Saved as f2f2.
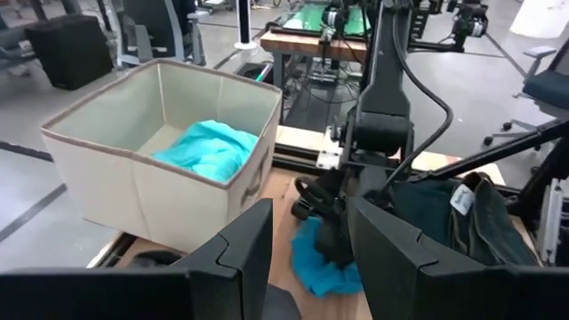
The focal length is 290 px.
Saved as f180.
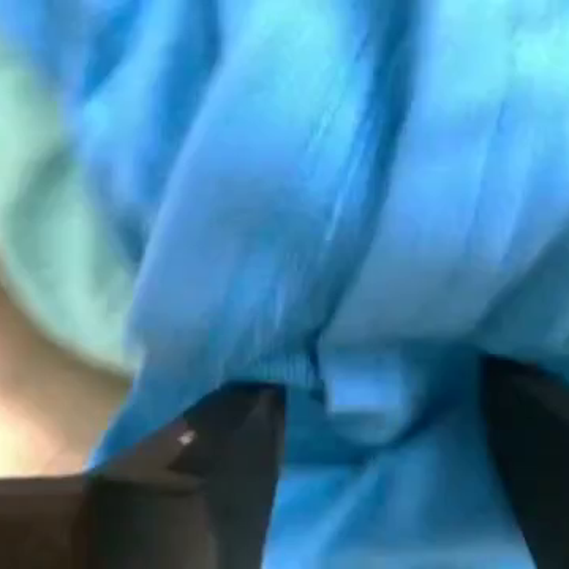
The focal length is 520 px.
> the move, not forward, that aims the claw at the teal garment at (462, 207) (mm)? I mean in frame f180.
right by 6 mm, up by 41 mm
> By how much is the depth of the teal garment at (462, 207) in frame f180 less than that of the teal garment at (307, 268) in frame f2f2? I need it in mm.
408 mm
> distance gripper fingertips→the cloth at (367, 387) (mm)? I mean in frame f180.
about 24 mm
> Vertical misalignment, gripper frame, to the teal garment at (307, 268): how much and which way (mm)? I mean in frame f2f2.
down by 275 mm
